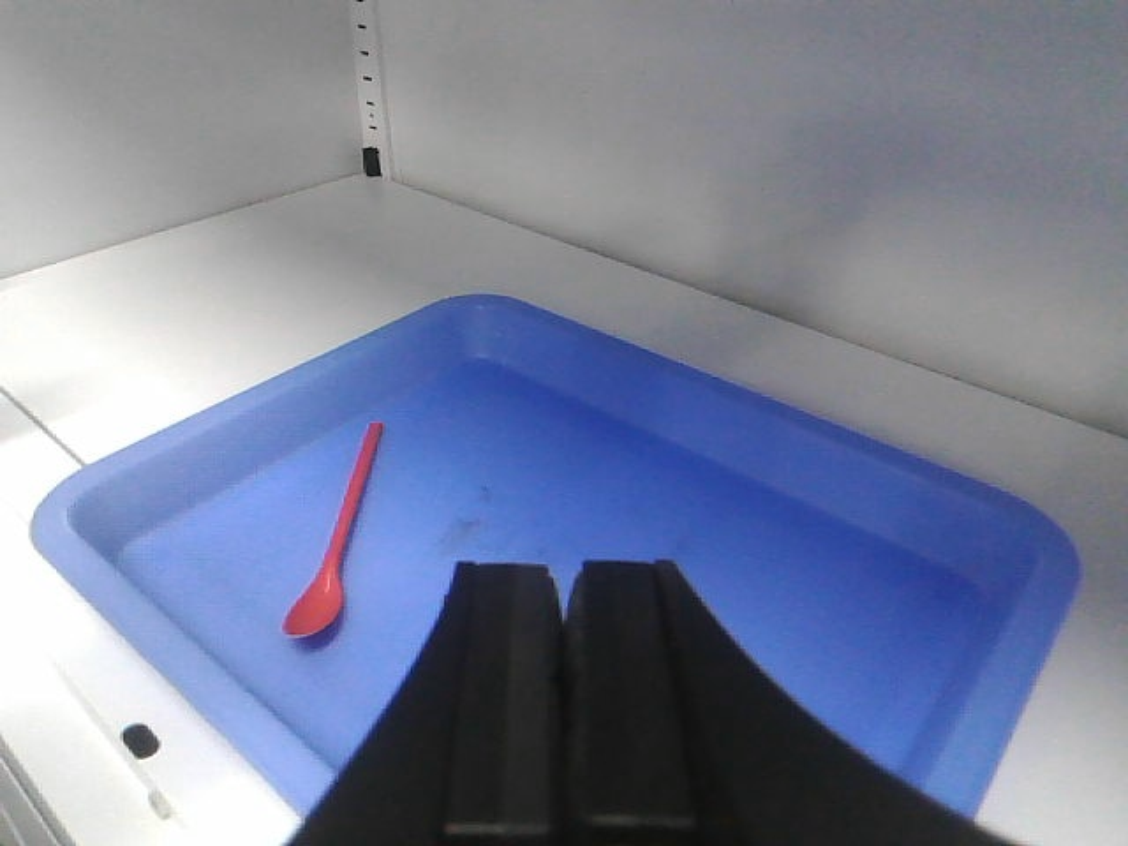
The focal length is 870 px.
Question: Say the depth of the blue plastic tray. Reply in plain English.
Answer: That's 331 millimetres.

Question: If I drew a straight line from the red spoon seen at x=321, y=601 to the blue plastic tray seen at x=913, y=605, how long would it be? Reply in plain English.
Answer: It comes to 222 millimetres.

